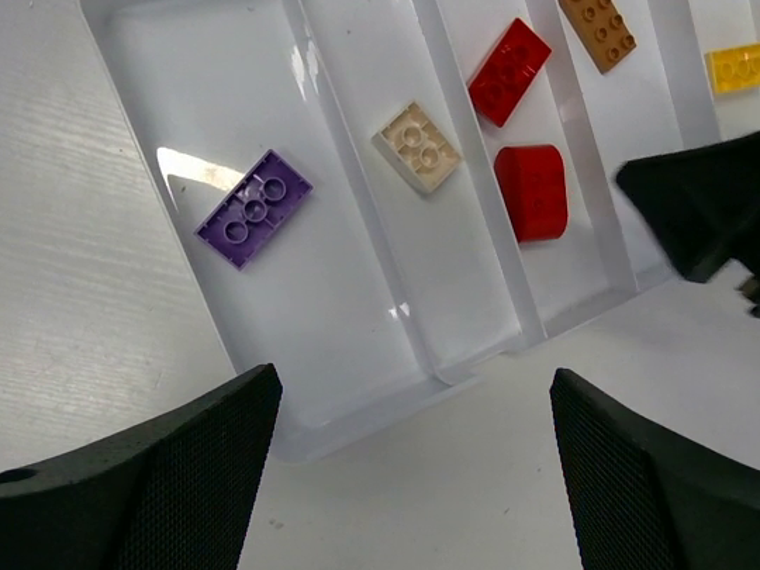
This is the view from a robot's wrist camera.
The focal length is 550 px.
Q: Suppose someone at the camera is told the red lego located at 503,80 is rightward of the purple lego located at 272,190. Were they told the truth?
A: Yes.
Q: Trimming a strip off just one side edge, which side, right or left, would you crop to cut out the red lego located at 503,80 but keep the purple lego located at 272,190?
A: Right.
